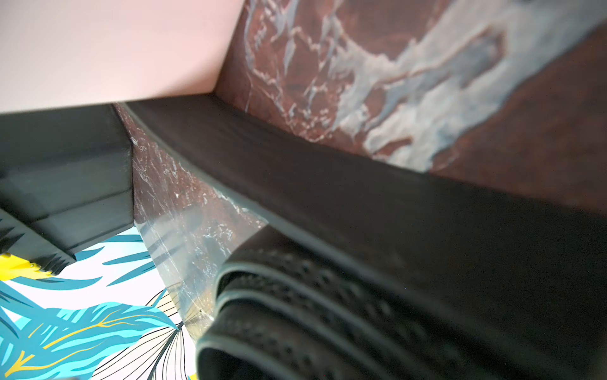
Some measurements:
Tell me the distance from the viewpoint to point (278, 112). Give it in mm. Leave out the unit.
75

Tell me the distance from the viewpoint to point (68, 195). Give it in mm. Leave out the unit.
238

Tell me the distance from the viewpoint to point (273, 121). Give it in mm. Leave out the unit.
79

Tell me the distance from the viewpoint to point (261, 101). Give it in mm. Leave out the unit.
79

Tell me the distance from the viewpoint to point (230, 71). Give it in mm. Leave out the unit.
85

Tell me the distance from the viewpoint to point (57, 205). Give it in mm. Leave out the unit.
243

